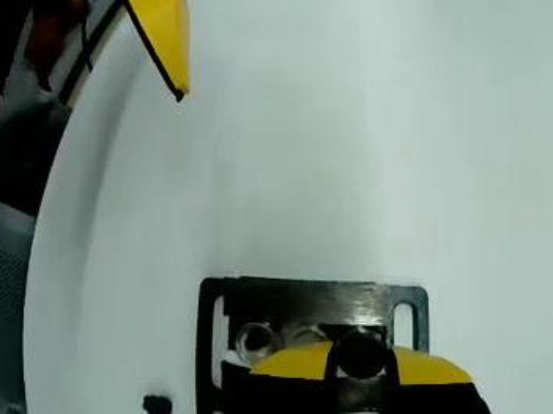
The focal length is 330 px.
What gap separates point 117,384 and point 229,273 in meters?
0.12

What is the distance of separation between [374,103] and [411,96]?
0.03 meters

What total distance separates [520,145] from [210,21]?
11.87 inches

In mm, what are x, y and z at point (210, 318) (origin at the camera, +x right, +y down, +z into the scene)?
(-42, 67, 193)

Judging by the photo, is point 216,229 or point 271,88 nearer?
point 216,229

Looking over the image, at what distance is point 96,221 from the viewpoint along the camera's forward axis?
23.4cm

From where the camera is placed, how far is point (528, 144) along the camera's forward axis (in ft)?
0.66

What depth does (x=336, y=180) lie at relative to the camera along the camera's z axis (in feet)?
0.70

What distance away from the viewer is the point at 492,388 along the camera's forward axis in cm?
15.3

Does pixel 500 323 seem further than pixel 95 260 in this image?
No

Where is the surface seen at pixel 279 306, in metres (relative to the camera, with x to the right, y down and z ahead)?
(0.000, 0.046, 0.151)

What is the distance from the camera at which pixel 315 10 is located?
0.28 metres

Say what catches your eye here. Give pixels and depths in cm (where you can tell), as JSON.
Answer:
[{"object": "dark rubber stopper", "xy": [363, 354]}, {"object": "vise", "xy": [308, 303], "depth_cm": 15.0}]

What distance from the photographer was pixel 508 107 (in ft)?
0.70

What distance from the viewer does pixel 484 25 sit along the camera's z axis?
0.24 m

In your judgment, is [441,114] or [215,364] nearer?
[215,364]

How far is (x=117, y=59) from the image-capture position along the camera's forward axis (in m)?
0.29

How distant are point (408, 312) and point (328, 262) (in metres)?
0.06
